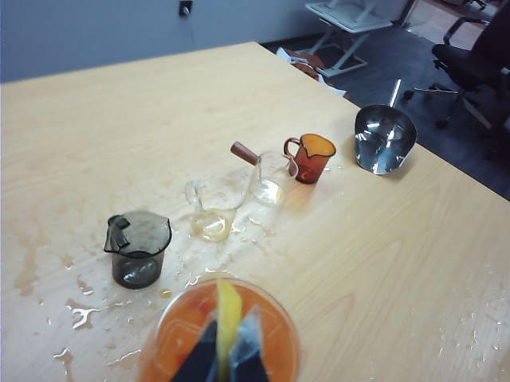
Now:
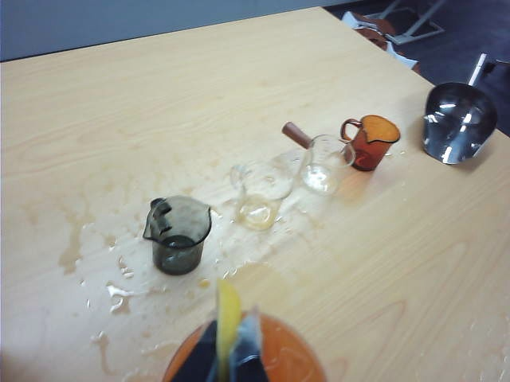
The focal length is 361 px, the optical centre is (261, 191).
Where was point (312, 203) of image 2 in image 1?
[264, 214]
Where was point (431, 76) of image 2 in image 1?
[359, 102]
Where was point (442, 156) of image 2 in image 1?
[373, 168]
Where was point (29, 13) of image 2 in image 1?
out of view
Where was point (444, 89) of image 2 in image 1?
[369, 110]
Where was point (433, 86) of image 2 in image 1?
[360, 109]
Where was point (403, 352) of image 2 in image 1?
[355, 339]
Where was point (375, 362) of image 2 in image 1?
[331, 350]
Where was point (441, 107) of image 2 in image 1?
[368, 126]
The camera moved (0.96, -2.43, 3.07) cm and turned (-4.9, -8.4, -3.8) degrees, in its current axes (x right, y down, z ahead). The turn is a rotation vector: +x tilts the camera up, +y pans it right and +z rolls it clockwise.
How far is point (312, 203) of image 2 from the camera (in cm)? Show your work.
In image 1: (264, 214)
Lens distortion: small
Without the rotation = (264, 214) rotated by (4.9, 8.4, 3.8) degrees = (317, 185)
Disparity in y = 185 - 203 = -18 px
Pixels from centre = 185 - 191 = -6 px
Depth = (focal length × move down - pixels from centre × move ahead) / disparity = (361 × (-2.43) - (-6) × 3.07) / (-18) = (-877.23 - (-18.42)) / (-18) = -858.81 / (-18) = 47.7 cm
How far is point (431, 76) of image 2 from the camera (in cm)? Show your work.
In image 1: (359, 102)
Lens distortion: small
Without the rotation = (359, 102) rotated by (4.9, 8.4, 3.8) degrees = (429, 72)
Disparity in y = 72 - 76 = -4 px, too small to triangulate
Depth ≈ 245.0 cm
